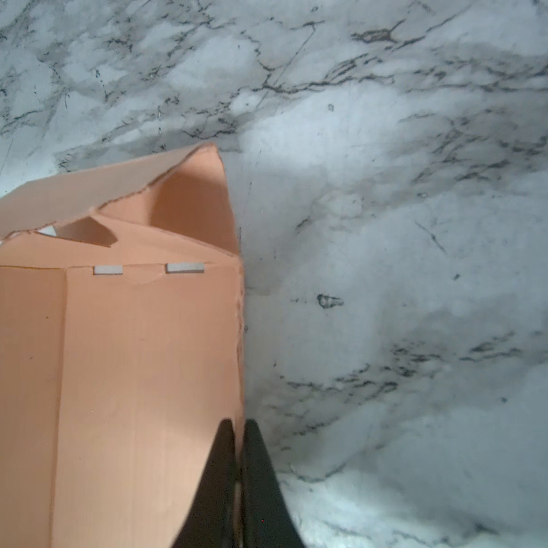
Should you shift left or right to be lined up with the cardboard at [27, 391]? left
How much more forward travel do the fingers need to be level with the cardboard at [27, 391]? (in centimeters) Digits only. 3.2
